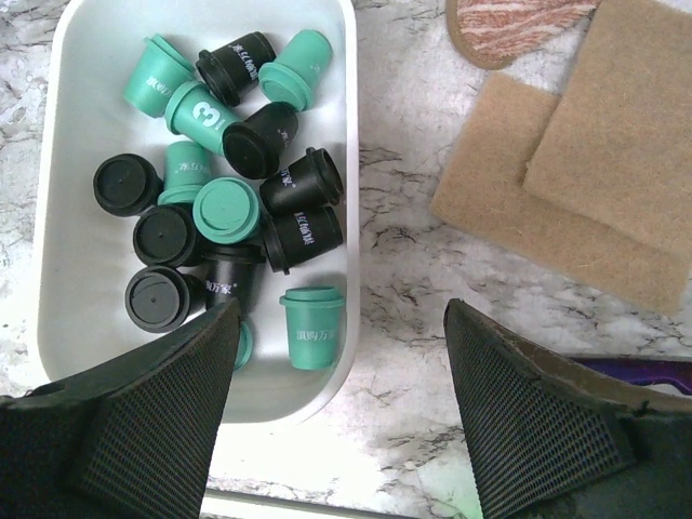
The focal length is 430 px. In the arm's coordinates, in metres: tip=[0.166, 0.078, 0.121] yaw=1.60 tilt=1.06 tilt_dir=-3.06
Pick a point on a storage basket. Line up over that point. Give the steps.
Storage basket: pixel (347, 162)
Spot straight below the gripper: (346, 319)
Offset right in the image ≈ 0.001 m
Offset up in the image ≈ 0.073 m
Image right, in the arm's axes = (cos(yaw), sin(yaw)) = (cos(1.60), sin(1.60)) = (-0.029, 1.000)
Image up, in the arm's axes = (-sin(yaw), cos(yaw)) = (-1.000, -0.029)
Move = offset right × image right + offset up × image up = 0.001 × (-0.029, 1.000) + 0.073 × (-1.000, -0.029) = (-0.073, -0.001) m
New position = tip + move = (0.166, 0.078) + (-0.073, -0.001) = (0.093, 0.077) m
Length of the move = √((-0.073)² + (-0.001)²) = 0.073 m
Already lined up (within 0.02 m)? 0.073 ≥ 0.02, so no
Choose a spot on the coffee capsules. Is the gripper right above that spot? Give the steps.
Coffee capsules: pixel (234, 205)
Spot straight below the gripper: (346, 319)
Offset right in the image ≈ -0.063 m
Offset up in the image ≈ 0.062 m
Image right, in the arm's axes = (cos(yaw), sin(yaw)) = (cos(1.60), sin(1.60)) = (-0.029, 1.000)
Image up, in the arm's axes = (-sin(yaw), cos(yaw)) = (-1.000, -0.029)
Move = offset right × image right + offset up × image up = -0.063 × (-0.029, 1.000) + 0.062 × (-1.000, -0.029) = (-0.060, -0.065) m
New position = tip + move = (0.166, 0.078) + (-0.060, -0.065) = (0.106, 0.013) m
Length of the move = √((-0.060)² + (-0.065)²) = 0.088 m
Lined up (within 0.02 m)? 0.088 ≥ 0.02, so no
